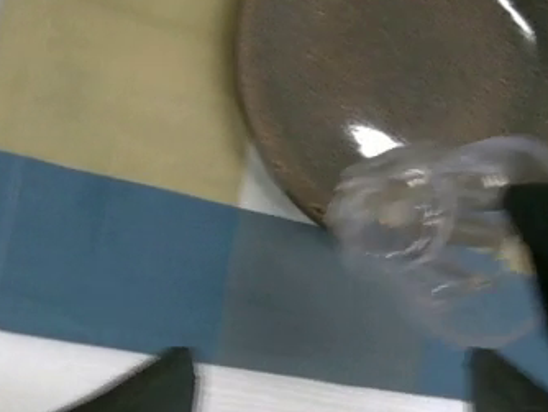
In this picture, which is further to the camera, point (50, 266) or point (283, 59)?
point (283, 59)

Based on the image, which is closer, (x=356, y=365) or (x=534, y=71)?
(x=356, y=365)

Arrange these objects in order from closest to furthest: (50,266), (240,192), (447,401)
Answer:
(50,266)
(240,192)
(447,401)

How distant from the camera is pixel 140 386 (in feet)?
0.377

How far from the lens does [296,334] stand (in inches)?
15.87

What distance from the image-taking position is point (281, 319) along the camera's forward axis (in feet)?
1.317

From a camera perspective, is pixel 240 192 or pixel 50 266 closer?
pixel 50 266

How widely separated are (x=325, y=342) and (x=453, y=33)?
22.2cm

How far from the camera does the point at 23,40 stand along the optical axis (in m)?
0.379

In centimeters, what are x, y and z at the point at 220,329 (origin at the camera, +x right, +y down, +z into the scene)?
(-3.2, 7.5, 39.3)

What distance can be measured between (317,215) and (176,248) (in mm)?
86

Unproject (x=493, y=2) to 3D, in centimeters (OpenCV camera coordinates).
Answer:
(14.9, -13.8, 44.0)

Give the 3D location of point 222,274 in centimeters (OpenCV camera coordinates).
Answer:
(-3.1, 4.2, 39.5)

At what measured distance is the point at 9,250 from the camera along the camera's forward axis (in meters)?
0.370

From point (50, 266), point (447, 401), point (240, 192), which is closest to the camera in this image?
point (50, 266)

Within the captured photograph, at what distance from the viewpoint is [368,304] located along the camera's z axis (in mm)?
414

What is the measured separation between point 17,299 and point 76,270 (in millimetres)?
34

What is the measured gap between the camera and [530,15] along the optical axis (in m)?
0.441

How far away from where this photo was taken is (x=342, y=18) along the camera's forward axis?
41.6 centimetres

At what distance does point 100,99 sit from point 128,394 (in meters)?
0.298

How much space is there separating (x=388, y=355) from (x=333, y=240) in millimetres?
86

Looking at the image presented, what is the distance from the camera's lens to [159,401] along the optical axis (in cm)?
11.9

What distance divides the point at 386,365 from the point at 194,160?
18.0cm
